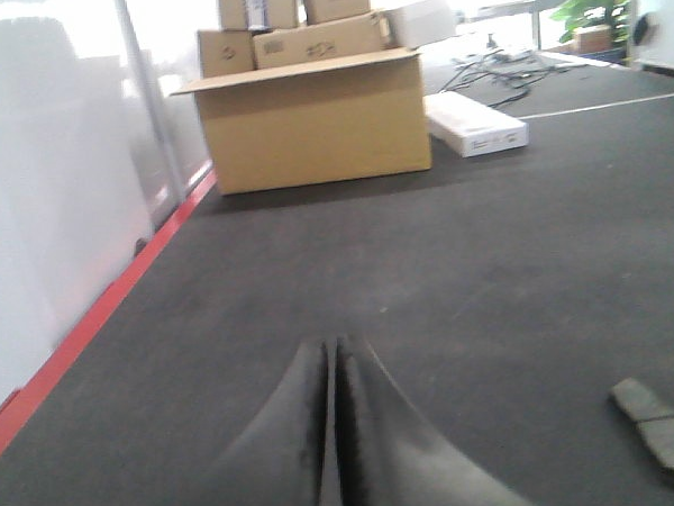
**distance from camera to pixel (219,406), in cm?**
54 cm.

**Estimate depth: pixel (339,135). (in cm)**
114 cm.

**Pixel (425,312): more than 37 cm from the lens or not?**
Yep.

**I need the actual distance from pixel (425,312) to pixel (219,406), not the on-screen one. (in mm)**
250 mm.

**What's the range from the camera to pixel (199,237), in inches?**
39 in.

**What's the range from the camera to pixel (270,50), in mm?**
1117 mm.

